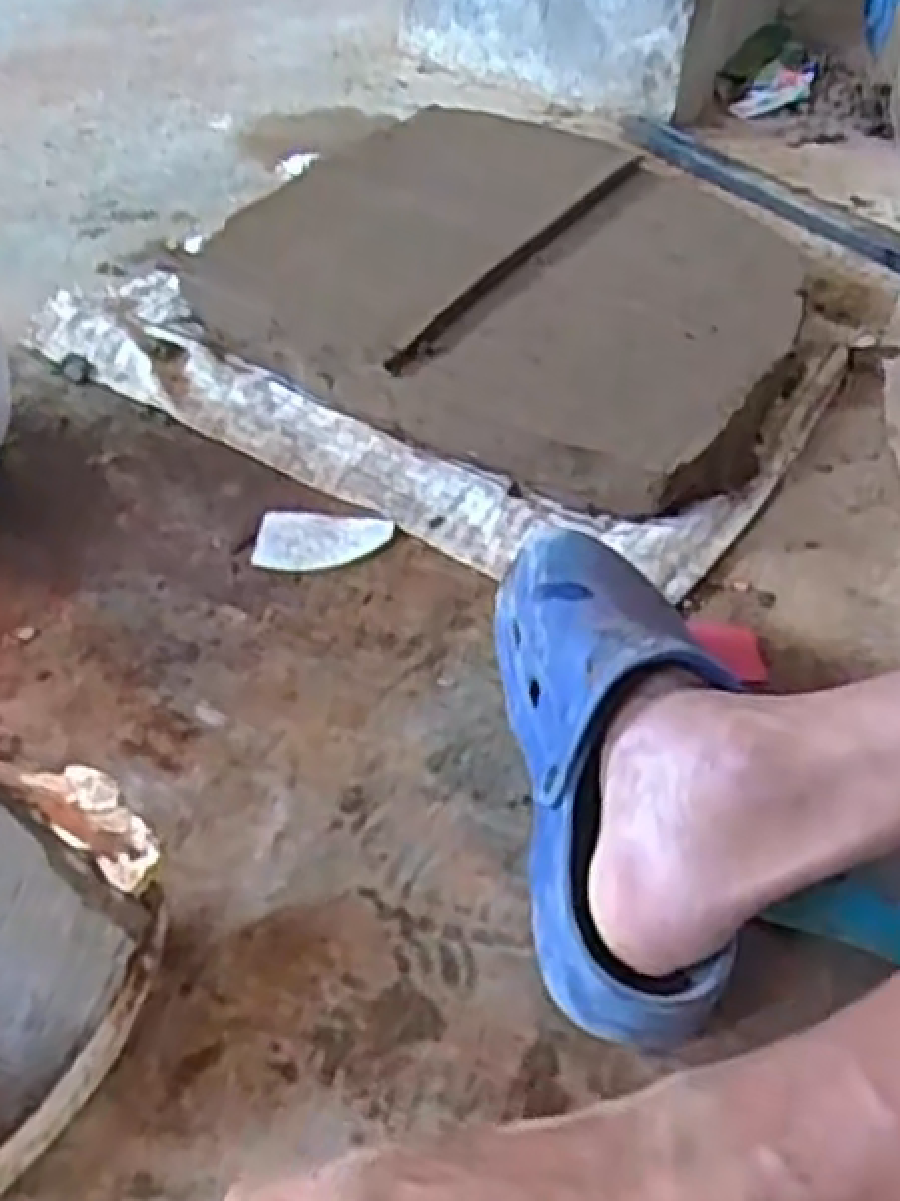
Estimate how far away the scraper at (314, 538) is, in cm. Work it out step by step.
Endpoints: (256, 534), (391, 540)
Physical size ~ 8.5 cm
Apparent size = sqrt((391 - 256)**2 + (540 - 534)**2) = 135 px
Focal length ~ 1250 px
Depth = focal length * physical size / apparent size = 1250 * 8.5 / 135 = 78.7 cm
